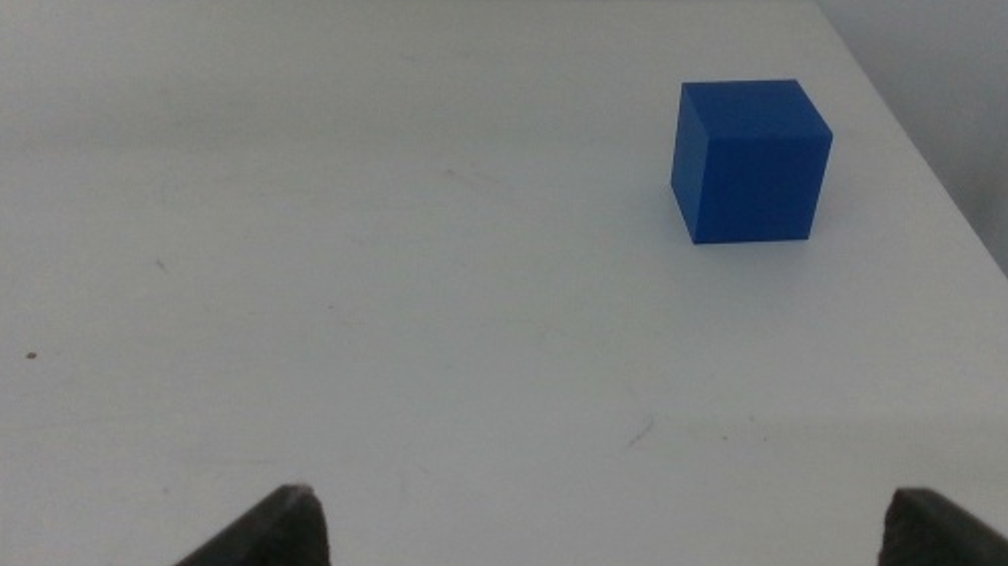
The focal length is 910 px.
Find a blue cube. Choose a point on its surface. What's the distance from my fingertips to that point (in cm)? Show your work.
Where the fingertips would meet: at (603, 554), depth ≈ 11.9 cm
Blue cube: at (754, 135), depth ≈ 35.3 cm
Forward = object depth − fingertip depth = 35.3 − 11.9 = 23.4 cm
Right of the fingertips ≈ 7.3 cm
Down from the fingertips ≈ -9.9 cm
Straight-line distance = √(forward² + right² + down²) = √(23.4² + 7.3² + (-9.9)²) = 26.4 cm
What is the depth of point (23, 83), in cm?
48.9
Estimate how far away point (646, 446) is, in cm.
29.7
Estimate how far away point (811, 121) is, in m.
0.36
